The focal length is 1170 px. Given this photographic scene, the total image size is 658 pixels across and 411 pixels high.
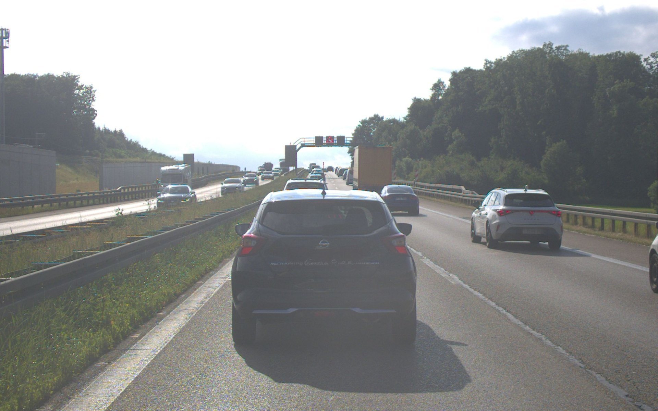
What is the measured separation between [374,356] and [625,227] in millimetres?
27927

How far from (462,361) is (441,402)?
1.96 metres

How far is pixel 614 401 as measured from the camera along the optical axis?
8.26m

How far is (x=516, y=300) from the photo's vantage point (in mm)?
15536

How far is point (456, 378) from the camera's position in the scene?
9189 mm

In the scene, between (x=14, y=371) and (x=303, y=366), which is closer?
(x=14, y=371)

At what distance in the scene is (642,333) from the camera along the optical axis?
40.4 feet

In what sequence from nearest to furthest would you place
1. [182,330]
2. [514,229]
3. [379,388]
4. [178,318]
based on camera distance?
1. [379,388]
2. [182,330]
3. [178,318]
4. [514,229]

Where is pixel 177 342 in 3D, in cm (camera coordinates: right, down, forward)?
(-145, 136, 1138)

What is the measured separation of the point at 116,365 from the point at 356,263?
90.3 inches

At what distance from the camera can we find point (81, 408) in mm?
7946

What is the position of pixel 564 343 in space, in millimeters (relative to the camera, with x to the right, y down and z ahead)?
(2312, 1370, 11422)

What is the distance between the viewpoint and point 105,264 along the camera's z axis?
13.1 metres

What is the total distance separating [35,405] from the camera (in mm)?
7770

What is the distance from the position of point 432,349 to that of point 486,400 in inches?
101

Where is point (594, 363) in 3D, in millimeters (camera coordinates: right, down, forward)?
(2301, 1388, 10105)

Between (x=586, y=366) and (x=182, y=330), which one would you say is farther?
(x=182, y=330)

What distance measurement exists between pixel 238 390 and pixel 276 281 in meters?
2.05

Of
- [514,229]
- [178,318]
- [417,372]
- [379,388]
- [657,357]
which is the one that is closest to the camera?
[379,388]

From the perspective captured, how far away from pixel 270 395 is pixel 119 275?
6184mm

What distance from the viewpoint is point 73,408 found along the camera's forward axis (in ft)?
26.4

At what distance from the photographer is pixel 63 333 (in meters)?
9.42
